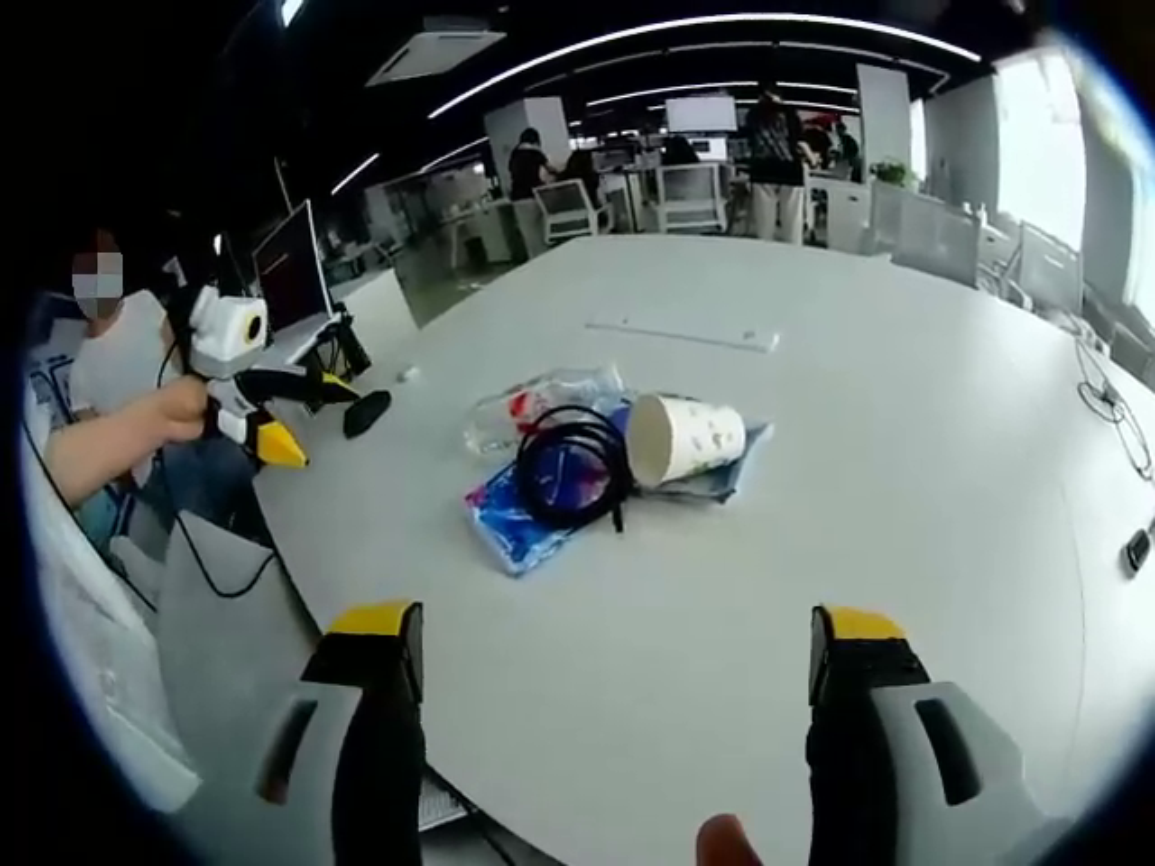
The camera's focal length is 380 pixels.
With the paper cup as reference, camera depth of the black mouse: farther.
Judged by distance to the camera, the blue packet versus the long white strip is closer.
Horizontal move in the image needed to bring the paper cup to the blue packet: left.
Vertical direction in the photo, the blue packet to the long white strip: up.
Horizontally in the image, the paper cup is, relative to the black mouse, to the right.
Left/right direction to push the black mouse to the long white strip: right.
